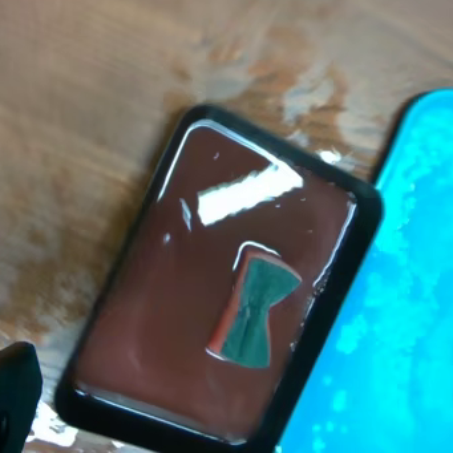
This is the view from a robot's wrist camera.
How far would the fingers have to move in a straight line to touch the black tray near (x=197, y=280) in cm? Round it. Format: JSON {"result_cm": 28}
